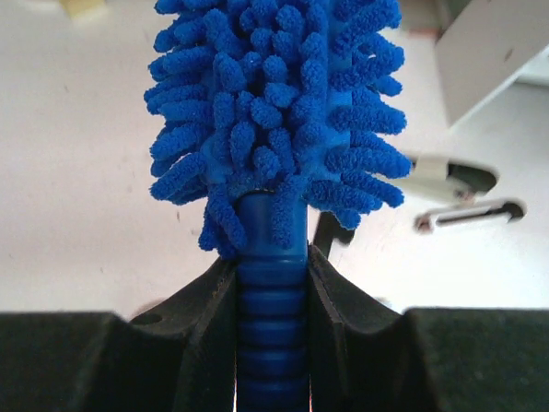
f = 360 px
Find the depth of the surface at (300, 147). It's roughly 0.107 metres from the lens.
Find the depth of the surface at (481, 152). It's roughly 0.526 metres from the lens.
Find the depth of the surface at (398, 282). It's roughly 0.435 metres from the lens.
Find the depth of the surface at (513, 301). It's roughly 0.454 metres from the lens.
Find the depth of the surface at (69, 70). It's roughly 0.450 metres from the lens.
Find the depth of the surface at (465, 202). It's roughly 0.482 metres from the lens.
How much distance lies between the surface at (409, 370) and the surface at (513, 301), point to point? That's roughly 0.514 metres.
